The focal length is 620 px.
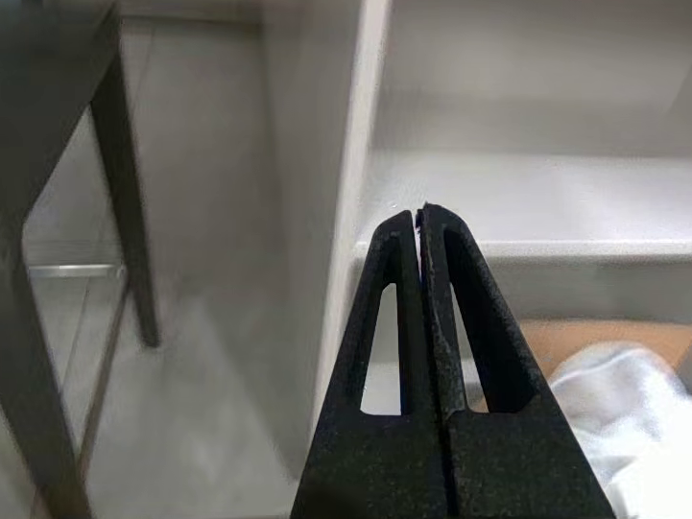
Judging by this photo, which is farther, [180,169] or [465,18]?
[180,169]

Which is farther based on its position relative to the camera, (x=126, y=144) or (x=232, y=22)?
(x=232, y=22)

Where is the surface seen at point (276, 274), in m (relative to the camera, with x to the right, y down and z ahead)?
(-0.133, 0.030, 1.241)

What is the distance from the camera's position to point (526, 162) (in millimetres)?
747

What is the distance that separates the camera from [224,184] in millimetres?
1460

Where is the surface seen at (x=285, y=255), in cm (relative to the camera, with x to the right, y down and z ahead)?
(-12.0, -0.9, 128.3)

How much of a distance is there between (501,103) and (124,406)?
73.5cm

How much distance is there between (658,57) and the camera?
34.33 inches

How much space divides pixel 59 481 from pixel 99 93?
0.437 metres

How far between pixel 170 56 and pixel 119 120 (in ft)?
4.240

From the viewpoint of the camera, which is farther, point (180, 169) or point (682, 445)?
point (180, 169)

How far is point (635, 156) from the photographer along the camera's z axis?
793 millimetres

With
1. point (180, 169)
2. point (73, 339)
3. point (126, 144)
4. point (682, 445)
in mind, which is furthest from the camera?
point (180, 169)

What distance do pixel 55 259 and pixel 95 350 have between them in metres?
0.269

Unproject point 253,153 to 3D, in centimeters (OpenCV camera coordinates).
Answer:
(-22.8, -27.0, 157.2)

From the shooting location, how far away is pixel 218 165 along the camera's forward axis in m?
1.522

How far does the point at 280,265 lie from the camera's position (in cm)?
126.1

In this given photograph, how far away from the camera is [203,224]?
1.347 metres

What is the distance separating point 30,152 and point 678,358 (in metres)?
0.739

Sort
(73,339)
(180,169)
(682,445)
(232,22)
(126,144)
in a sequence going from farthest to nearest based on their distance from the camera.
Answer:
(232,22)
(180,169)
(73,339)
(126,144)
(682,445)

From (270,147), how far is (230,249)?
1.345 ft

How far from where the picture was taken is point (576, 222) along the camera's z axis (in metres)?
0.659

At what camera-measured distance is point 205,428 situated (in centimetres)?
96.0
